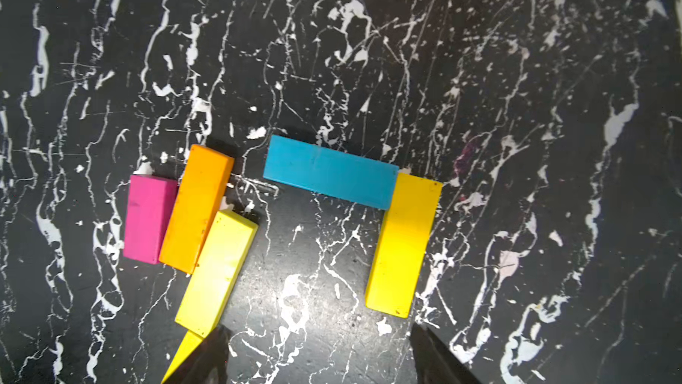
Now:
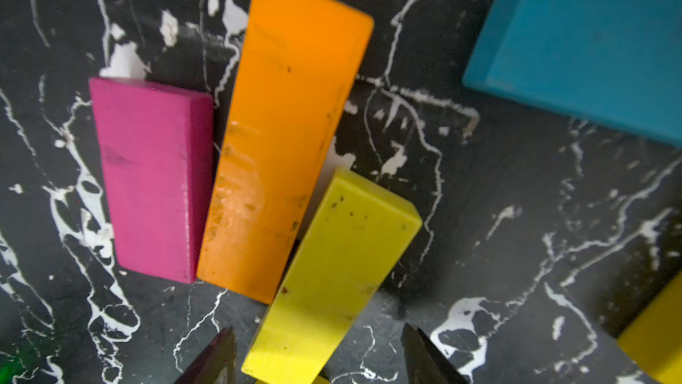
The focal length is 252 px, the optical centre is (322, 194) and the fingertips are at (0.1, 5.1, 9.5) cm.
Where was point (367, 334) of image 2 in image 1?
[247, 303]
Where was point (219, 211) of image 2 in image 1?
[172, 227]
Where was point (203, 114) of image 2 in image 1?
[172, 188]
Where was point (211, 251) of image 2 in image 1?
[167, 246]
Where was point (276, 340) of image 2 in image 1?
[192, 295]
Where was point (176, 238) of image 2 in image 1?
[152, 241]
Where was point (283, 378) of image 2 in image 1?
[196, 323]
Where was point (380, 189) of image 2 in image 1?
[239, 217]
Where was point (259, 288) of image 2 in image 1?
[186, 264]
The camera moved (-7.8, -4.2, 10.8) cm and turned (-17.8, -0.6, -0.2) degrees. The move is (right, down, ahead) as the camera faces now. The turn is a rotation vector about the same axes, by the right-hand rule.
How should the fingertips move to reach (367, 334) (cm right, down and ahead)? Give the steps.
In image 1: (247, 303)
Lens distortion: small
With the camera's turn undone = (247, 303) rotated by (17.8, 0.6, 0.2) degrees = (255, 218)
Shift in y = 218 - 334 = -116 px
Pixels from centre = 218 - 194 = 24 px
Depth = (focal length * move down - pixels from centre * move ahead) / shift = (252 * (-4.2) - 24 * 10.8) / (-116) = (-1058.4 - 259.2) / (-116) = -1317.6 / (-116) = 11.4 cm
Right of the camera ≈ 2.1 cm
Down from the camera ≈ 5.9 cm
From the fingertips = (right, down, depth) - fingertips = (2.1, 5.9, 11.4) - (0.1, 5.1, 9.5) = (2.0, 0.8, 1.9) cm
Would the fingertips close on that exact spot? maybe
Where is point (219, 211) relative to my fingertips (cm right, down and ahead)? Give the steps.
In image 1: (172, 227)
Lens distortion: small, but non-square pixels can throw off triangulation
Depth by eye ≈ 7.9 cm
Right of the camera = (x - centre x) * depth / focal length = (219 - 322) * 7.9 / 252 = -3.2 cm
Down from the camera = (y - centre y) * depth / focal length = (211 - 194) * 7.9 / 252 = 0.5 cm
From the fingertips = (right, down, depth) - fingertips = (-3.2, 0.5, 7.9) - (0.1, 5.1, 9.5) = (-3.3, -4.6, -1.6) cm
Would the fingertips close on that exact spot? no
